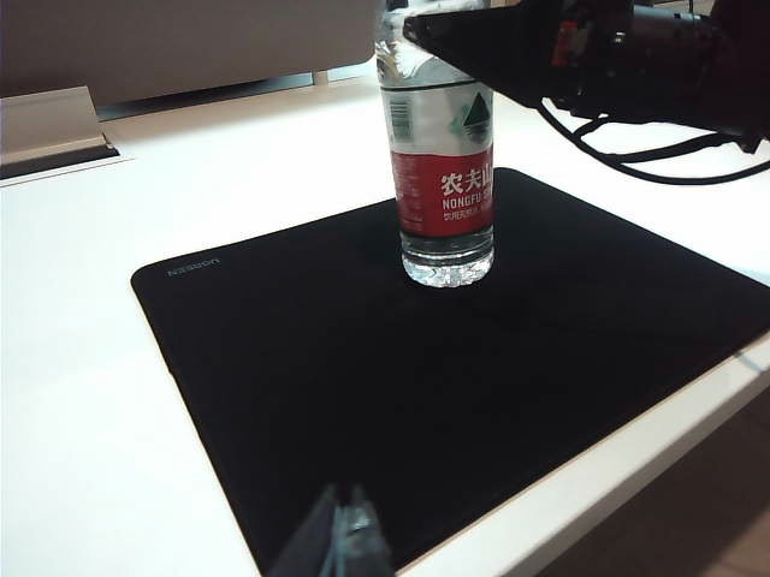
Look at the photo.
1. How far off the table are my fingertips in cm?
13.0 centimetres
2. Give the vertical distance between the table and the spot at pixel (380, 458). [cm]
0.0 centimetres
